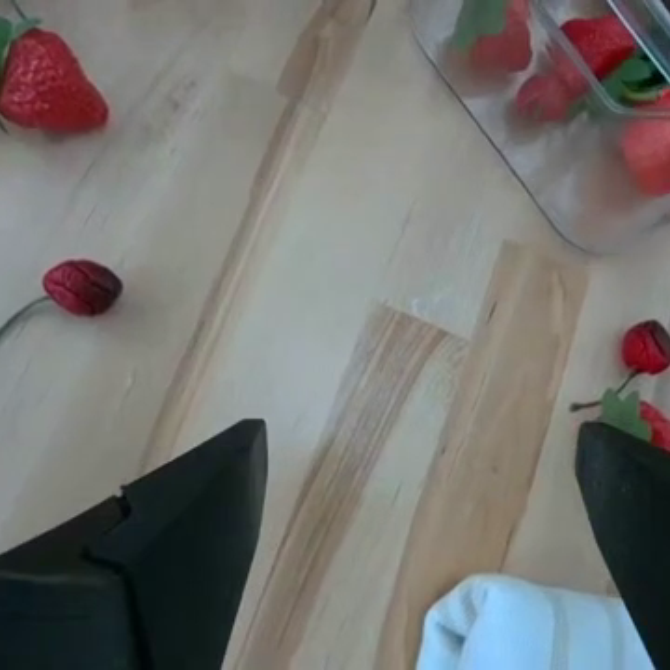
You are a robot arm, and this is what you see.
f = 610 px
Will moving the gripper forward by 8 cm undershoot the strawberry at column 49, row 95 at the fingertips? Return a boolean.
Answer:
True
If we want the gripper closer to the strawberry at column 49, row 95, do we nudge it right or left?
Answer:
Left.
